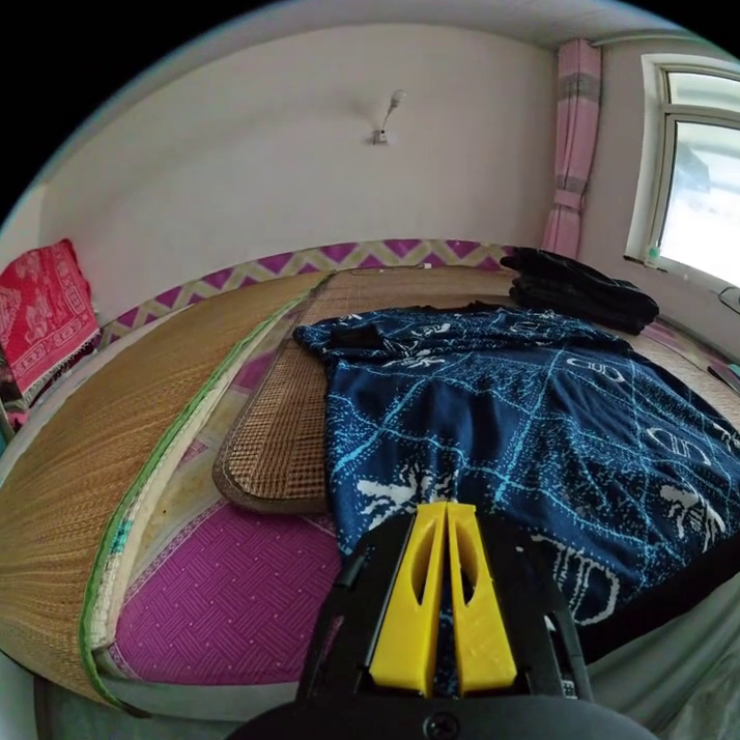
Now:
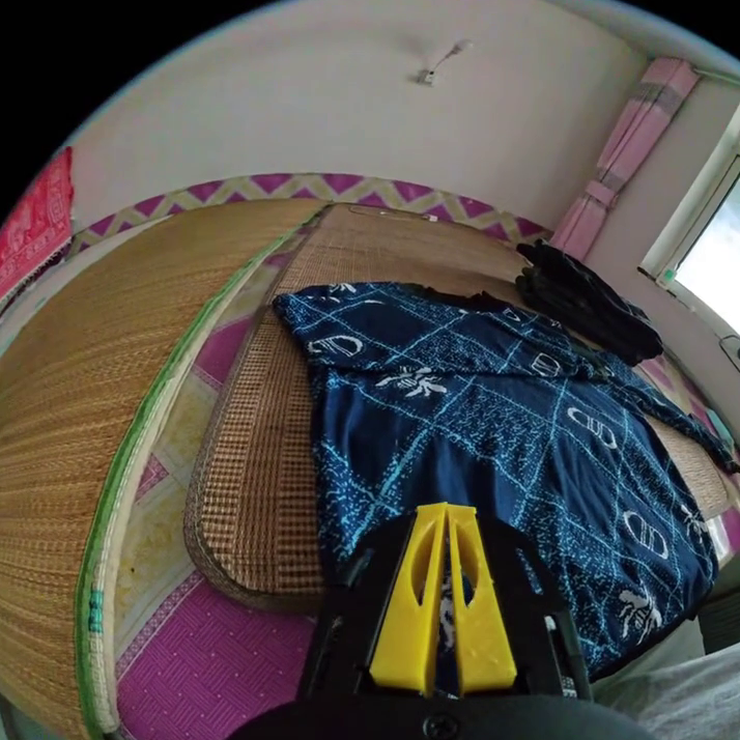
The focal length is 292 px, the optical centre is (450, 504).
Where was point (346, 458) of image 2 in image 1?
[352, 402]
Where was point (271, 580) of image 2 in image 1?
[280, 490]
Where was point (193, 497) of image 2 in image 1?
[224, 448]
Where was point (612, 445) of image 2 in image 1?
[619, 379]
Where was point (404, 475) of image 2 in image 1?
[405, 408]
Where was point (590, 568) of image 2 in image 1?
[614, 465]
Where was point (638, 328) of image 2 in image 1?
[629, 296]
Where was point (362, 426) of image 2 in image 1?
[367, 386]
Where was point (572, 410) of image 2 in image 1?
[572, 360]
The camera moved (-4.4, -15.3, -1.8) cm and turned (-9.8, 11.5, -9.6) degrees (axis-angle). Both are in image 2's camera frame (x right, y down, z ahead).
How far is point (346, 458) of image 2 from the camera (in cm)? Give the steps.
Match in image 1: (352, 402)
Lens distortion: too large to triangulate
Depth by eye ≈ 29.8 cm
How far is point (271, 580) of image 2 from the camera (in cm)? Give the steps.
Match in image 1: (280, 490)
Lens distortion: too large to triangulate
Depth by eye ≈ 22.9 cm
